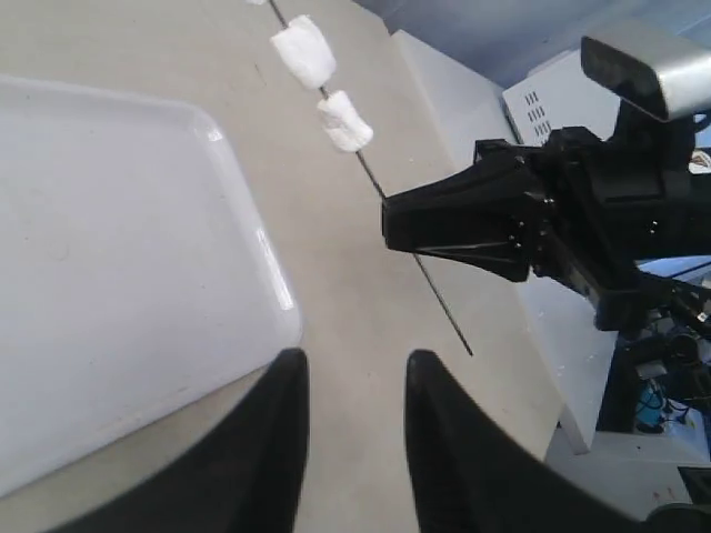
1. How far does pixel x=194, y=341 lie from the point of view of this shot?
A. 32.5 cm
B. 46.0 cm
A
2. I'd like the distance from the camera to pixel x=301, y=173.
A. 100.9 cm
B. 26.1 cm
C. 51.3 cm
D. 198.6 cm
C
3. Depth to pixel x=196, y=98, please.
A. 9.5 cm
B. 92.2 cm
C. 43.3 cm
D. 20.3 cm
C
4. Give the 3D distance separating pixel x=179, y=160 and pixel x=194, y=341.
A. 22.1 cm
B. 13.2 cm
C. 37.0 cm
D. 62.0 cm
B
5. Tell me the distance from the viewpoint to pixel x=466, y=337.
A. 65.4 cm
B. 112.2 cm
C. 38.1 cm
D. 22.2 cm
A
